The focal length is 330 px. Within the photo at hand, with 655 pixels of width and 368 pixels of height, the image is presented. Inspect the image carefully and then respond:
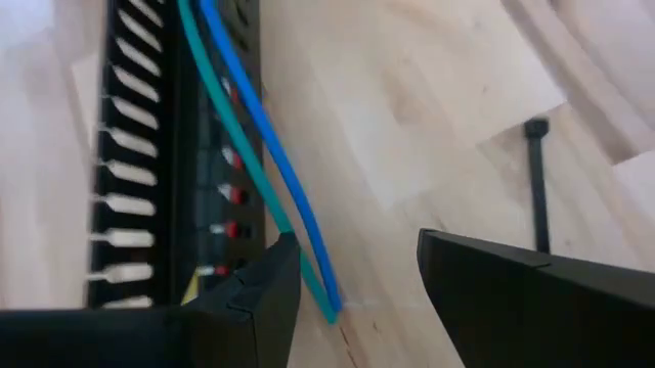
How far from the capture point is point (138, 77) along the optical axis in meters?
0.144

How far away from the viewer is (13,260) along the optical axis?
0.601 feet

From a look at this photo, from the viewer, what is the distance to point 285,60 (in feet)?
0.555

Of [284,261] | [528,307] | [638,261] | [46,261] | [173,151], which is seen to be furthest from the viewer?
[46,261]

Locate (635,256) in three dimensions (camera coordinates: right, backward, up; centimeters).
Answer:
(11.5, -12.3, -2.6)

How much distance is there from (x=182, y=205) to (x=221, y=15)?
3.40 inches

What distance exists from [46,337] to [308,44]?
161mm

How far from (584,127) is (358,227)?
0.102 m

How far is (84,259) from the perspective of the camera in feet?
0.570

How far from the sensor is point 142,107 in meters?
0.144

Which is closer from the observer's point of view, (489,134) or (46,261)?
(489,134)

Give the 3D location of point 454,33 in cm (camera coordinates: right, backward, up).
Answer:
(5.8, -15.3, 7.1)

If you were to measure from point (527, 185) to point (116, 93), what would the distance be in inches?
6.79

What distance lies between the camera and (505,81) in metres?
0.144

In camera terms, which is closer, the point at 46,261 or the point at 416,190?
the point at 416,190

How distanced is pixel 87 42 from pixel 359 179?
0.189 meters

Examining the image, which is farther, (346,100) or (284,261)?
(346,100)

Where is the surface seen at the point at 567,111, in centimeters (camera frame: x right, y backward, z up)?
(9.9, -13.7, 3.1)

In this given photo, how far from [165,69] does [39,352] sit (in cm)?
15.0

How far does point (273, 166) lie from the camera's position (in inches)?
6.26

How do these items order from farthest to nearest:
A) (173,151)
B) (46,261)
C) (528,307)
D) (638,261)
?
(46,261)
(173,151)
(638,261)
(528,307)

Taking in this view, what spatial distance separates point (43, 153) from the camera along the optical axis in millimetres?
192

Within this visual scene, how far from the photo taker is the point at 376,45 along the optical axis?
16.0cm
